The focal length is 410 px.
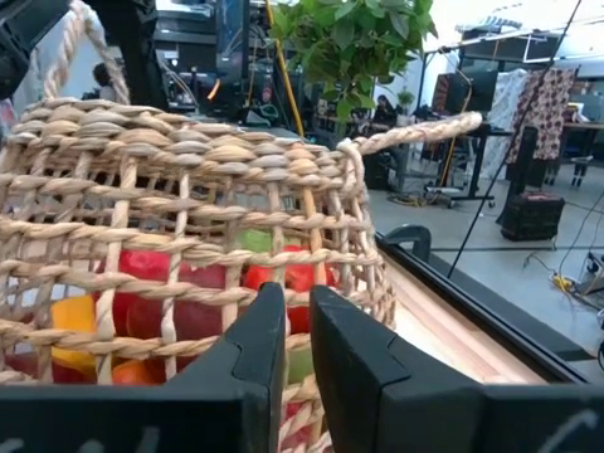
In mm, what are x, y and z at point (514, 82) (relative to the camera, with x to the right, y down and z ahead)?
(2385, -1631, 4849)

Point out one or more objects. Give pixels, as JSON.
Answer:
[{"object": "basket", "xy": [152, 189]}]

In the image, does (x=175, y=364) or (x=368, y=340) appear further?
(x=175, y=364)

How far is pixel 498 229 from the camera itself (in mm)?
4324

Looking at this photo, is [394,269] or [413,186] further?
[413,186]

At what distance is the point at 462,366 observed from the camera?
42.7 centimetres

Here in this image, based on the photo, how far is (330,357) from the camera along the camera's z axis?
3.44 inches

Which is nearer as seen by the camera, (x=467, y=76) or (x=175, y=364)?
(x=175, y=364)

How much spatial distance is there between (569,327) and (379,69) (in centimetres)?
250.5

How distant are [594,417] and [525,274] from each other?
11.930 feet

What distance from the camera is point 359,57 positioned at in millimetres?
576

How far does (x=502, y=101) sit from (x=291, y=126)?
422.2 cm

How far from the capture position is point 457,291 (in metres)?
0.562

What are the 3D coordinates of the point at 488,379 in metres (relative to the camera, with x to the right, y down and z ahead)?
(0.180, 0.149, 0.412)

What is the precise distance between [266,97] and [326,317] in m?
1.550

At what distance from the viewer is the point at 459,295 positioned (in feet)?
1.816

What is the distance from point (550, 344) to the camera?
2.262 metres

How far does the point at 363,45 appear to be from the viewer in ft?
1.833
